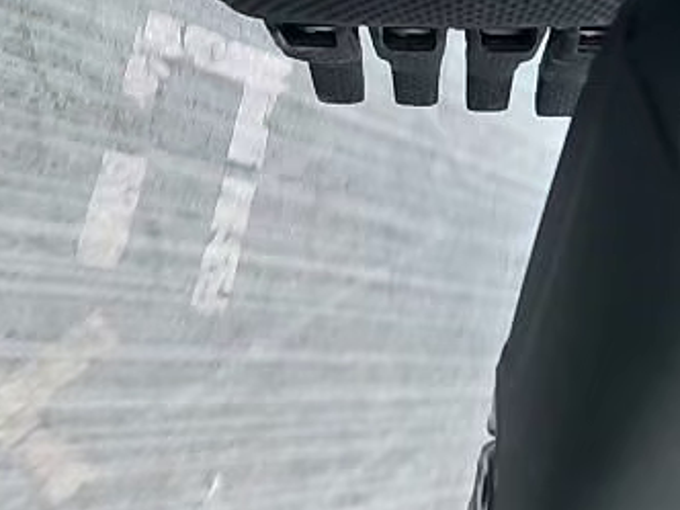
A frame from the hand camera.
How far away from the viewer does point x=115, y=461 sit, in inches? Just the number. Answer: 26.8
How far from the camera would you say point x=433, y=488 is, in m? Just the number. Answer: 0.930
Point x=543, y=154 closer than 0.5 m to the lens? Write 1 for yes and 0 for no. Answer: 0
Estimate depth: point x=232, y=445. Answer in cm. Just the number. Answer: 74.8
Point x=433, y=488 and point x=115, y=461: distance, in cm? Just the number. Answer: 45.7
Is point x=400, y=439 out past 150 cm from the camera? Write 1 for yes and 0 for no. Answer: 0
